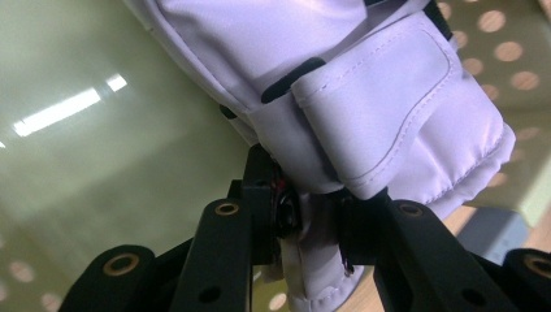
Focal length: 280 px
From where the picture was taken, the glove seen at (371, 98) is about 7 centimeters away.
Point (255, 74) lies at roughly 8 centimeters from the camera.
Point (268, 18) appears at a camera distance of 7 centimeters.
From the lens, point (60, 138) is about 12 centimeters away.
